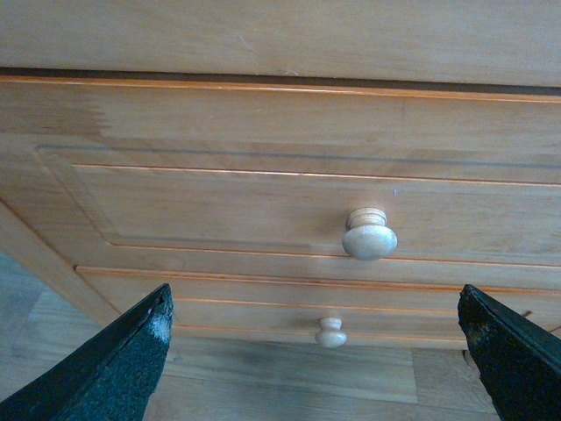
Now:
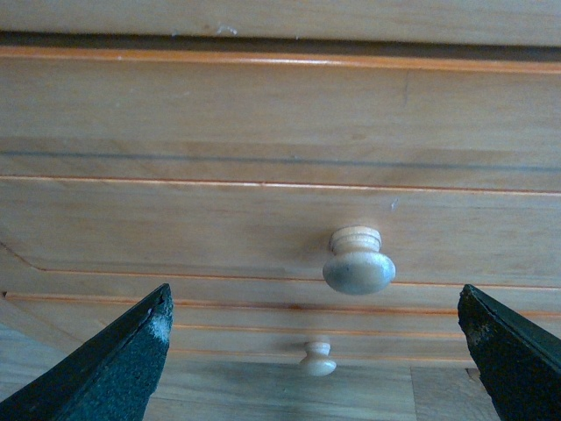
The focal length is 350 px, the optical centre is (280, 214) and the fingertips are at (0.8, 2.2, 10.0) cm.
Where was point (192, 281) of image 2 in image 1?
[233, 256]
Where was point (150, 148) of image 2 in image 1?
[225, 146]
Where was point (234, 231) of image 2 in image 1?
[274, 212]
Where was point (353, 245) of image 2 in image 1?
[365, 221]
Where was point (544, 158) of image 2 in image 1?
[501, 156]
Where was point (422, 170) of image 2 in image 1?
[416, 164]
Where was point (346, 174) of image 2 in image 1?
[362, 167]
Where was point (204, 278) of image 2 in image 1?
[244, 253]
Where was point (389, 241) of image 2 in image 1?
[393, 220]
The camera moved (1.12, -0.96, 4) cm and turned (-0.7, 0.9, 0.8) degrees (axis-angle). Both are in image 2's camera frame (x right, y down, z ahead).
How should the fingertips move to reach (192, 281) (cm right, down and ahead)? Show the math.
Match in image 1: (233, 256)
Lens distortion: small
Without the rotation = (233, 256) rotated by (0.7, -0.9, -0.8) degrees = (228, 252)
Shift in x = 228 - 192 = 36 px
Pixels from centre = 228 - 280 = -52 px
Depth = (focal length * move right - pixels from centre * move ahead) / shift = (350 * 1.12 - (-52) * 4) / 36 = (392 - (-208)) / 36 = 600 / 36 = 16.7 cm
Right of the camera = (x - centre x) * depth / focal length = (192 - 280) * 16.7 / 350 = -4.2 cm
Down from the camera = (y - centre y) * depth / focal length = (281 - 214) * 16.7 / 350 = 3.2 cm
Offset = (right, down, depth) - fingertips = (-4.2, 3.2, 16.7) - (0.8, 2.2, 10.0) = (-5.0, 1.0, 6.7) cm
Would the fingertips close on that exact spot? no
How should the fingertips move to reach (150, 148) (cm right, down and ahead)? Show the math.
Match in image 1: (225, 146)
Lens distortion: small
Without the rotation = (225, 146) rotated by (0.7, -0.9, -0.8) degrees = (218, 142)
Shift in x = 218 - 150 = 68 px
Pixels from centre = 218 - 280 = -62 px
Depth = (focal length * move right - pixels from centre * move ahead) / shift = (350 * 1.12 - (-62) * 4) / 68 = (392 - (-248)) / 68 = 640 / 68 = 9.4 cm
Right of the camera = (x - centre x) * depth / focal length = (150 - 280) * 9.4 / 350 = -3.5 cm
Down from the camera = (y - centre y) * depth / focal length = (148 - 214) * 9.4 / 350 = -1.8 cm
Offset = (right, down, depth) - fingertips = (-3.5, -1.8, 9.4) - (0.8, 2.2, 10.0) = (-4.3, -4.0, -0.6) cm
Would the fingertips close on that exact spot? no
